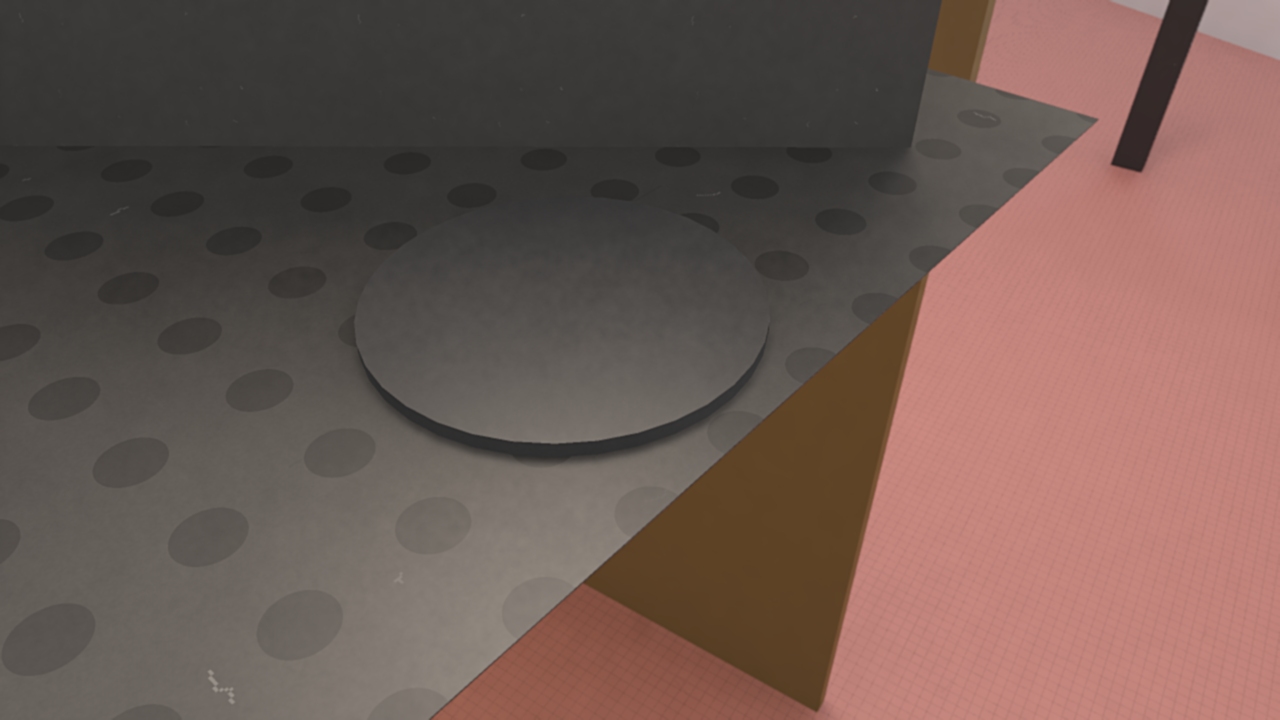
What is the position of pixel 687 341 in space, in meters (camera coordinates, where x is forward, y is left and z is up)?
(0.222, -0.011, 0.004)

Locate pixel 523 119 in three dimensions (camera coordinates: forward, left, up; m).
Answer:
(0.299, 0.037, 0.075)

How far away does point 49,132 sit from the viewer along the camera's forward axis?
29.9 centimetres

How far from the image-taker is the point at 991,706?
118.2cm

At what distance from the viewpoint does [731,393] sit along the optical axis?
21.1 centimetres

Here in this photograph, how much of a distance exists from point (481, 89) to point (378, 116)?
0.03 metres

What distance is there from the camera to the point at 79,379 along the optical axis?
215 millimetres

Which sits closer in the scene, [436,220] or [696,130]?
[436,220]

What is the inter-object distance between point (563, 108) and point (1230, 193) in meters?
2.35

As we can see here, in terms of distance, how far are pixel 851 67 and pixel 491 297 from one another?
0.449ft

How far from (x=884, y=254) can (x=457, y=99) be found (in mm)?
138

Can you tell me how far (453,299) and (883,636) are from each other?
3.783ft

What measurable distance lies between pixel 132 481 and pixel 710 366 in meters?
0.12

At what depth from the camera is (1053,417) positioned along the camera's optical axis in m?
1.59

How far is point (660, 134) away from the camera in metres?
0.30

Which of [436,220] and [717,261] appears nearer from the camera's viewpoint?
[717,261]

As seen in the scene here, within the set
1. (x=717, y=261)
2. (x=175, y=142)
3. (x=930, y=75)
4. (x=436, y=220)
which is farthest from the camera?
(x=930, y=75)

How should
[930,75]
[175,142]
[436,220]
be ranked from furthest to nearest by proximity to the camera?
[930,75]
[175,142]
[436,220]

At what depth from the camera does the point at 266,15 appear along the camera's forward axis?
27.7cm

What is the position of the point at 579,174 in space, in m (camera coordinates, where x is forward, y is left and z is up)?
(0.291, 0.018, 0.057)

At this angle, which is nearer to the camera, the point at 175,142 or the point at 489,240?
the point at 489,240

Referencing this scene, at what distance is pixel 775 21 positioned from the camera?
0.921 feet

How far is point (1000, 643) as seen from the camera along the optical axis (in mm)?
1252
